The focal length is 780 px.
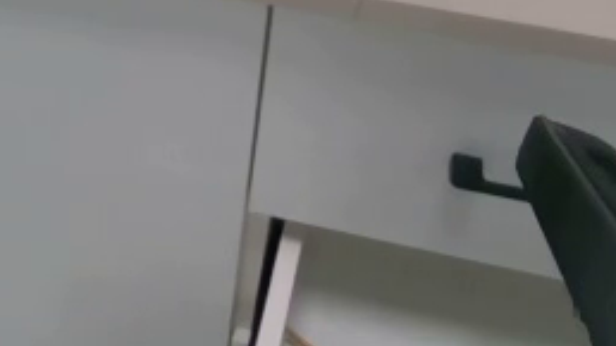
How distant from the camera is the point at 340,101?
0.487 meters

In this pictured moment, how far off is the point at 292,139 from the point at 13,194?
0.826 ft

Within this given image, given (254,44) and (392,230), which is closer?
(254,44)

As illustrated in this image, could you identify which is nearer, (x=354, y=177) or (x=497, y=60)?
(x=497, y=60)

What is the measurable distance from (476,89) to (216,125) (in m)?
0.166

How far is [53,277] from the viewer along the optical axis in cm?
69.9

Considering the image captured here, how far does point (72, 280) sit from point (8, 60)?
268 millimetres

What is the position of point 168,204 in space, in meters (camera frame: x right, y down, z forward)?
(-0.111, 0.024, 0.589)

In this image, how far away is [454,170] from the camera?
0.504 m

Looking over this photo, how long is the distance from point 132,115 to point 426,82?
0.642 feet

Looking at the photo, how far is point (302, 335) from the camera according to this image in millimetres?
746

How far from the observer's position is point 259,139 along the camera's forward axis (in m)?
0.521

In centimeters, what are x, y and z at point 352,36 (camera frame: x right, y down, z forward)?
(2.2, -7.7, 44.7)

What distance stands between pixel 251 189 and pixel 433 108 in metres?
0.151

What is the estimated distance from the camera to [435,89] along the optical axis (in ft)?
1.550

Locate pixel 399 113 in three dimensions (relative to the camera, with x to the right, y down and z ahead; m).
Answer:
(0.053, -0.037, 0.491)

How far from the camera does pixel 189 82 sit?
488 mm

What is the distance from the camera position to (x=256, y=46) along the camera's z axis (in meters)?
0.460

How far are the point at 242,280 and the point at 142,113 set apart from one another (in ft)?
0.675

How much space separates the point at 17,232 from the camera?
64.9 cm
